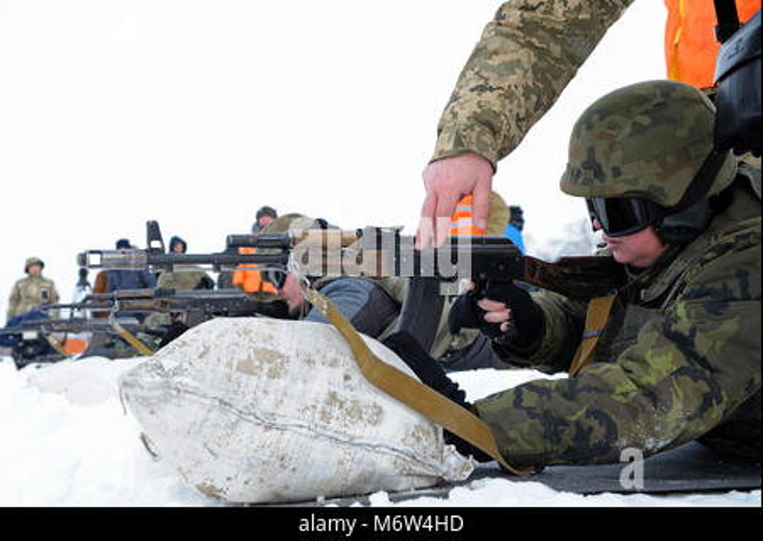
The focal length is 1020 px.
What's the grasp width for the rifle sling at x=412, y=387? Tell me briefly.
Roughly 0.04 m.
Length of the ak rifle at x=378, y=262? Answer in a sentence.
It's 0.98 m long.
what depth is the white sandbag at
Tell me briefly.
Estimated at 1.46 m.
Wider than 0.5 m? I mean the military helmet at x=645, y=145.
nope
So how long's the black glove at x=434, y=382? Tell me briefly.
Approximately 0.25 m.
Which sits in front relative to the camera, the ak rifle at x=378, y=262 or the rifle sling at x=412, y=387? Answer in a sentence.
The rifle sling is the nearer one.
